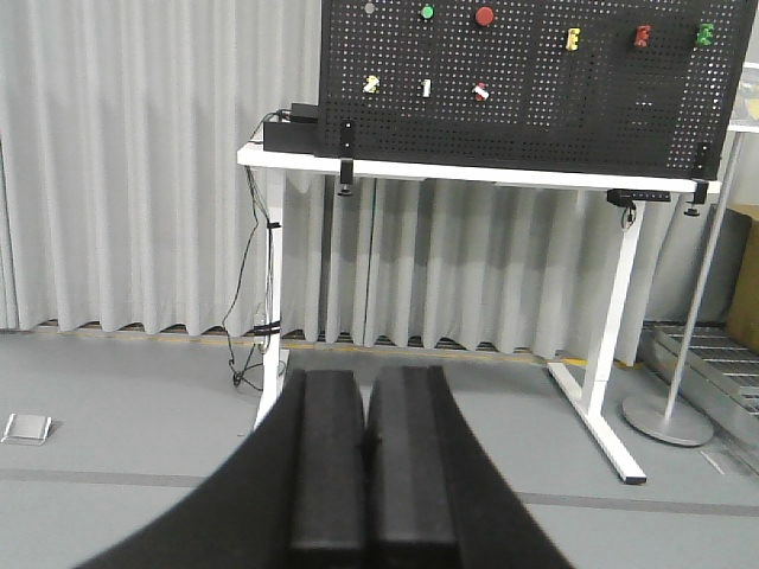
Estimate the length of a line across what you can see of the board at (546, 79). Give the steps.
Physical size ~ 97.8 cm
Opposite edges: (320, 66), (736, 91)
Size in the image = sqrt((736 - 320)**2 + (91 - 66)**2) = 417 px
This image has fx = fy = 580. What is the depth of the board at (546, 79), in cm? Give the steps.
Distance = focal length * physical size / size in the image = 580 * 97.8 / 417 = 136.0 cm
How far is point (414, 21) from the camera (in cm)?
129.9
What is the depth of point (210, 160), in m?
2.101
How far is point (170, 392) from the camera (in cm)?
187.6
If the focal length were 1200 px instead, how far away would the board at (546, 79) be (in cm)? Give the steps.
Distance = focal length * physical size / size in the image = 1200 * 97.8 / 417 = 281.4 cm
